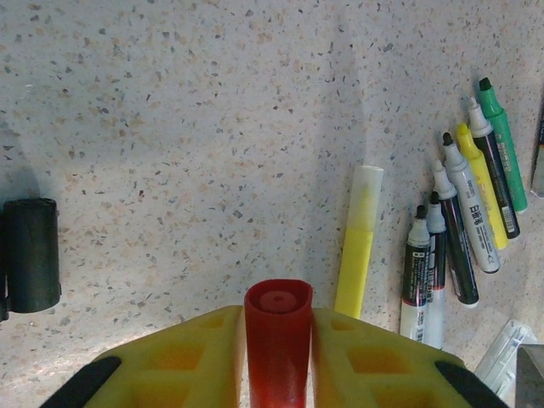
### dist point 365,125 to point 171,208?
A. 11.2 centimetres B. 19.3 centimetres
A

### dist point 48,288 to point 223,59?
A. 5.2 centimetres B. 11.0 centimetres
B

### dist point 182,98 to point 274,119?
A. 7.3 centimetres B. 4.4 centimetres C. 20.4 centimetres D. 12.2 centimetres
B

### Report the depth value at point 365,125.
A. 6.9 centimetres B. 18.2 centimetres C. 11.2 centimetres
B

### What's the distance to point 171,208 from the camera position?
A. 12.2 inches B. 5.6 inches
B

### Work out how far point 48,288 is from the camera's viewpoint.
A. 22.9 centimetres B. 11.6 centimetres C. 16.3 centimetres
B

